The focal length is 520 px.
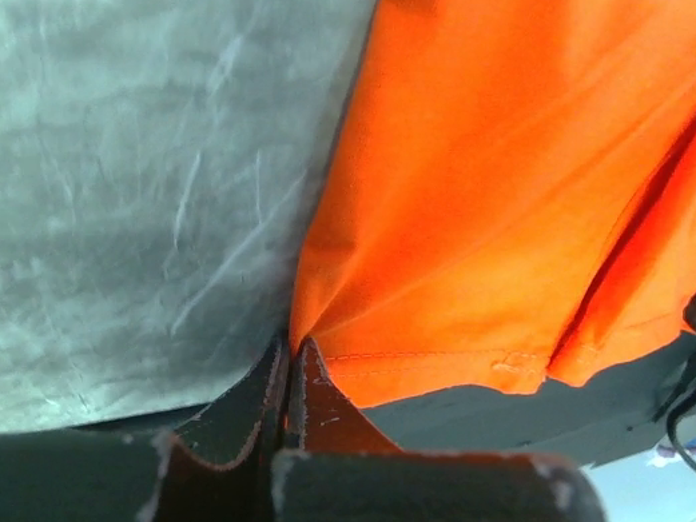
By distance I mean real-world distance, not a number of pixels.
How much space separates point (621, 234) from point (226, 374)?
14.0 centimetres

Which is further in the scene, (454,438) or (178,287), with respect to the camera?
(454,438)

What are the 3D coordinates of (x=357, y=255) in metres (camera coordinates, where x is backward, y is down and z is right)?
(-0.137, -0.001, 0.002)

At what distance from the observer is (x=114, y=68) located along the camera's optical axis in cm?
9.0

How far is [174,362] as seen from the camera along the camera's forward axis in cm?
13.6

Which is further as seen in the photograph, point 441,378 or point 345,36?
point 441,378

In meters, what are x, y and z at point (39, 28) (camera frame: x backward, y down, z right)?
(-0.082, -0.037, -0.049)

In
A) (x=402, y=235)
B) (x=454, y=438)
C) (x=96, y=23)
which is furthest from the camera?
(x=454, y=438)

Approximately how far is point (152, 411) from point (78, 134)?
3.28 inches

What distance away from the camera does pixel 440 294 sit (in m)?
0.161

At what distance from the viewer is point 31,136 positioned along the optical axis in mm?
90

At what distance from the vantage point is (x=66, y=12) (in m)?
0.082

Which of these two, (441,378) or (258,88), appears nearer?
(258,88)

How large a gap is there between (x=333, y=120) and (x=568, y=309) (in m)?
0.123

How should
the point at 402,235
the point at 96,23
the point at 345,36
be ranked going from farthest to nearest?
the point at 402,235 → the point at 345,36 → the point at 96,23

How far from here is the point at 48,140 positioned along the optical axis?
92 mm

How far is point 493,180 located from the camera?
0.144 meters

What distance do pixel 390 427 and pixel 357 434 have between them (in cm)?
13.0

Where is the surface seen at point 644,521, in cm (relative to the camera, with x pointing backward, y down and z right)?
(-56.7, 28.2, 32.0)

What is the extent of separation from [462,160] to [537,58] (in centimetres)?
2.9

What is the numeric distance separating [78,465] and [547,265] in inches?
6.50

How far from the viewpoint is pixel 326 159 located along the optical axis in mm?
120

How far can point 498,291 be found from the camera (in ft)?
0.563
